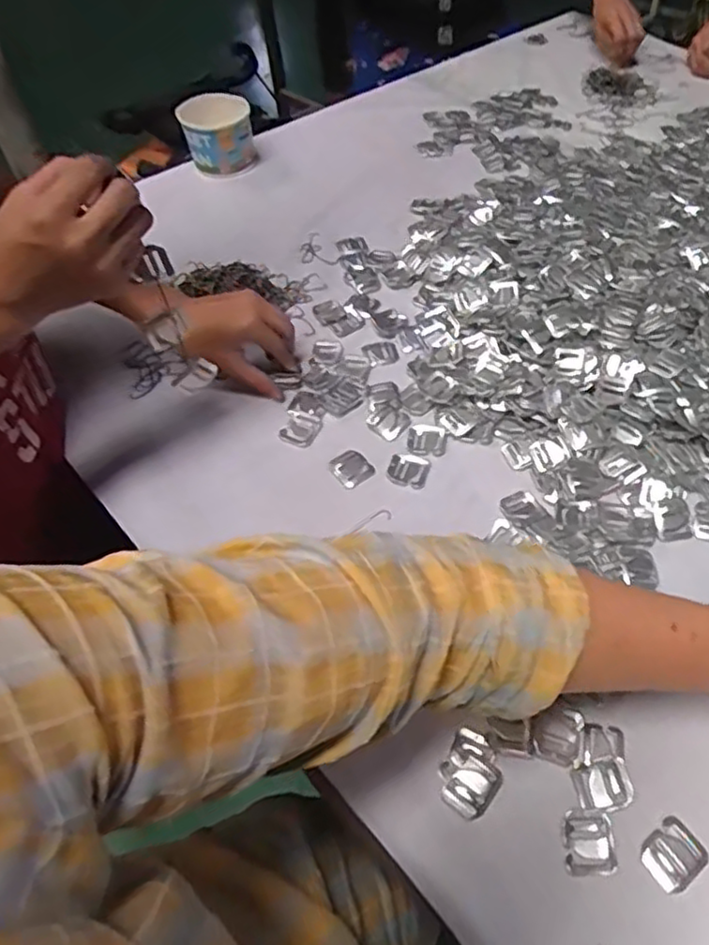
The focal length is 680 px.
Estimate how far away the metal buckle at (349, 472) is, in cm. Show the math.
Endpoints: (336, 479), (366, 458)
Actual span ≈ 3.2 cm
Apparent span = √((366 - 336)² + (479 - 458)²) = 37 px
Distance = focal length · actual span / apparent span = 680 · 3.2 / 37 = 58.8 cm
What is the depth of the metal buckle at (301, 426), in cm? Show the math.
Endpoints: (311, 411), (294, 446)
Actual span ≈ 3.6 cm
Apparent span = √((311 - 294)² + (446 - 411)²) = 39 px
Distance = focal length · actual span / apparent span = 680 · 3.6 / 39 = 62.8 cm
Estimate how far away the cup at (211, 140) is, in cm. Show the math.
Endpoints: (218, 93), (218, 177)
Actual span ≈ 11.1 cm
Apparent span = 177 - 93 = 84 px
Distance = focal length · actual span / apparent span = 680 · 11.1 / 84 = 89.9 cm
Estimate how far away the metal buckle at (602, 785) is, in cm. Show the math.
Endpoints: (576, 795), (630, 778)
Actual span ≈ 3.6 cm
Apparent span = √((630 - 576)² + (795 - 778)²) = 57 px
Distance = focal length · actual span / apparent span = 680 · 3.6 / 57 = 42.9 cm
